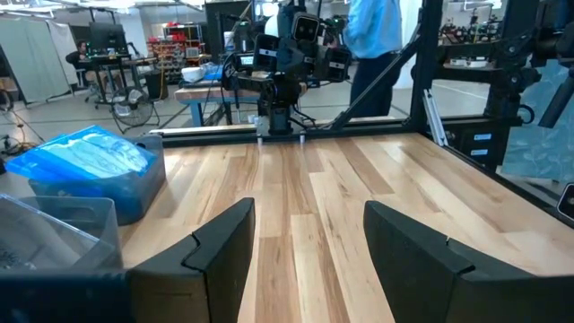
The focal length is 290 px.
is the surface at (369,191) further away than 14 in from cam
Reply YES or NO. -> YES
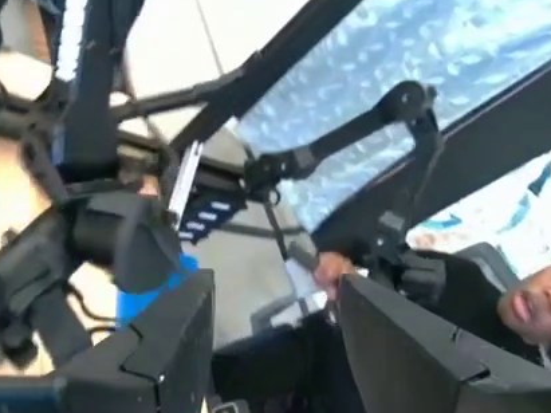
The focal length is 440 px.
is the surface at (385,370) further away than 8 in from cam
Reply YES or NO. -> NO
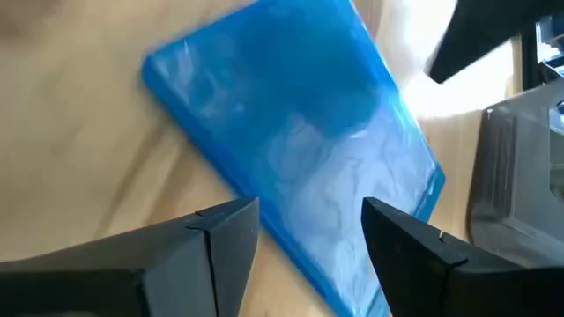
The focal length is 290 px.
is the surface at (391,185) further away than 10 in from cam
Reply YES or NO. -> NO
